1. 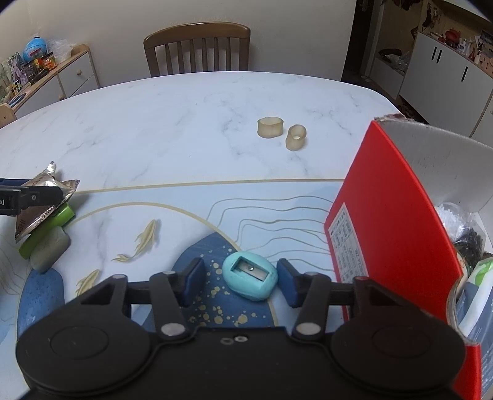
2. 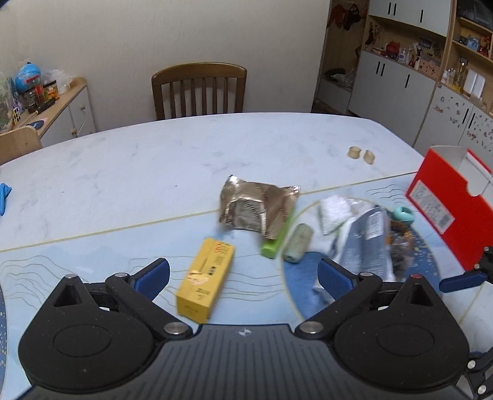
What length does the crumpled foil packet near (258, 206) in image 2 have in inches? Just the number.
3.3
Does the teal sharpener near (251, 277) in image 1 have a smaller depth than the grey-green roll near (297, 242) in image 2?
yes
